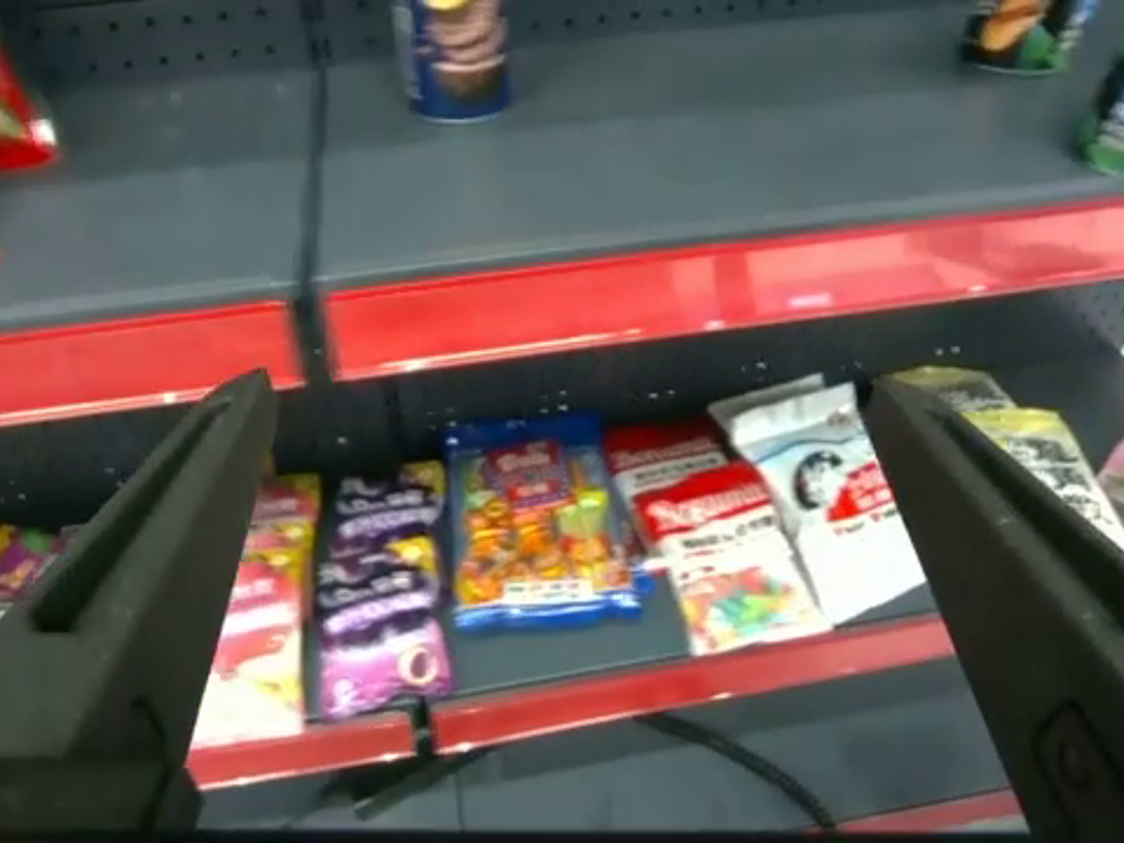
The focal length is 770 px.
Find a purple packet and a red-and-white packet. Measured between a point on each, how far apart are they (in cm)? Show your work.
Purple packet: pixel (382, 642), depth ≈ 64.4 cm
Red-and-white packet: pixel (710, 516), depth ≈ 70.0 cm
Difference in the image plane ≈ 30.5 cm
Depth difference = 70.0 − 64.4 = 5.6 cm
Straight-line distance = √(difference in the image plane² + depth difference²) = √(30.5² + 5.6²) = 31.0 cm
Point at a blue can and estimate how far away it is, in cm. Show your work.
Location: (455, 73)
Edges: (401, 60), (506, 60)
Size in pixels = 506 − 401 = 105 px
True size ≈ 6.2 cm
Distance = focal length × true size / size in pixels = 770 × 6.2 / 105 = 45.5 cm
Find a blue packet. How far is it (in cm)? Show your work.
Location: (544, 574)
Edges: (452, 529), (618, 516)
Size in pixels = √((618 − 452)² + (529 − 516)²) = 167 px
True size ≈ 15.3 cm
Distance = focal length × true size / size in pixels = 770 × 15.3 / 167 = 70.5 cm
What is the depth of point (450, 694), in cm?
62.2
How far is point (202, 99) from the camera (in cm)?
51.4
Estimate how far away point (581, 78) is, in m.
0.510
